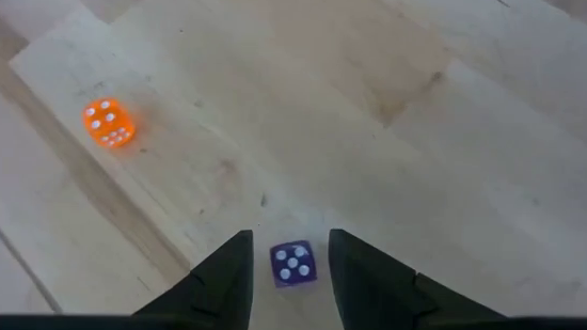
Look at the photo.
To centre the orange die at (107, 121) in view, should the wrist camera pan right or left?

left

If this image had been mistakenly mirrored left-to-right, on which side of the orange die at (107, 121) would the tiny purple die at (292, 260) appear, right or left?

left

